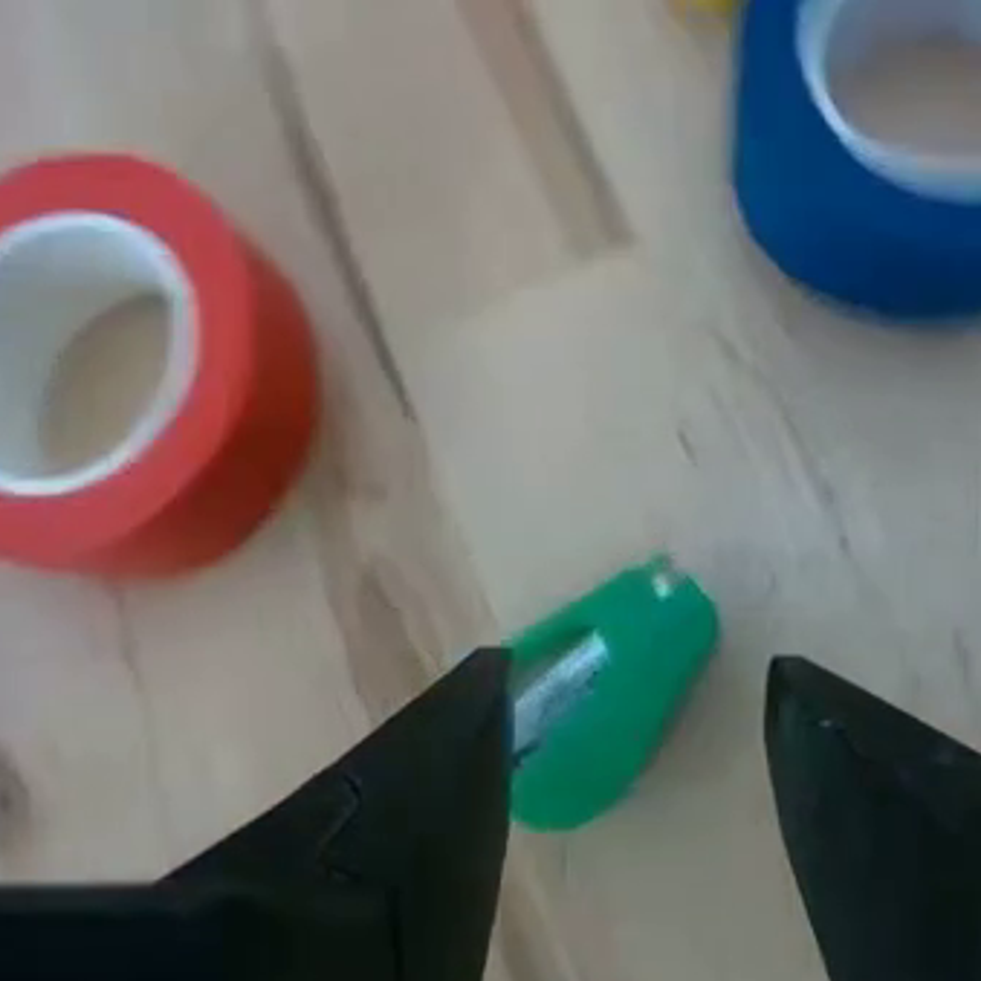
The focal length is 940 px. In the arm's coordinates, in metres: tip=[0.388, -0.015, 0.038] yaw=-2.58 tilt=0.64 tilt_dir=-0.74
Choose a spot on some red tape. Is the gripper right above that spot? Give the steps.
Red tape: pixel (85, 363)
Spot straight below the gripper: (649, 701)
Gap right in the image ≈ -0.098 m
Gap up in the image ≈ 0.060 m
Image right, in the arm's axes = (cos(yaw), sin(yaw)) = (cos(-2.58), sin(-2.58)) = (-0.846, -0.533)
Image up, in the arm's axes = (-sin(yaw), cos(yaw)) = (0.533, -0.846)
Move = gap right × image right + gap up × image up = -0.098 × (-0.846, -0.533) + 0.060 × (0.533, -0.846) = (0.115, 0.001) m
Goal = tip + move = (0.388, -0.015) + (0.115, 0.001) = (0.503, -0.014) m
Length of the move = √(0.115² + 0.001²) = 0.115 m
Lined up (within 0.02 m)? 0.115 ≥ 0.02, so no
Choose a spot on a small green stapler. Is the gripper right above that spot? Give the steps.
Small green stapler: pixel (606, 695)
Spot straight below the gripper: (649, 701)
Gap right in the image ≈ -0.006 m
Gap up in the image ≈ 0.000 m
Image right, in the arm's axes = (cos(yaw), sin(yaw)) = (cos(-2.58), sin(-2.58)) = (-0.846, -0.533)
Image up, in the arm's axes = (-sin(yaw), cos(yaw)) = (0.533, -0.846)
Move = gap right × image right + gap up × image up = -0.006 × (-0.846, -0.533) + 0.000 × (0.533, -0.846) = (0.005, 0.003) m
Goal = tip + move = (0.388, -0.015) + (0.005, 0.003) = (0.393, -0.012) m
Length of the move = √(0.005² + 0.003²) = 0.006 m
Lined up (within 0.02 m)? 0.006 < 0.02, so yes
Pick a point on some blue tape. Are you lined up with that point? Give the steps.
Blue tape: pixel (967, 131)
Spot straight below the gripper: (649, 701)
Gap right in the image ≈ 0.050 m
Gap up in the image ≈ 0.089 m
Image right, in the arm's axes = (cos(yaw), sin(yaw)) = (cos(-2.58), sin(-2.58)) = (-0.846, -0.533)
Image up, in the arm's axes = (-sin(yaw), cos(yaw)) = (0.533, -0.846)
Move = gap right × image right + gap up × image up = 0.050 × (-0.846, -0.533) + 0.089 × (0.533, -0.846) = (0.005, -0.102) m
Goal = tip + move = (0.388, -0.015) + (0.005, -0.102) = (0.393, -0.117) m
Length of the move = √(0.005² + (-0.102)²) = 0.102 m
Lined up (within 0.02 m)? 0.102 ≥ 0.02, so no
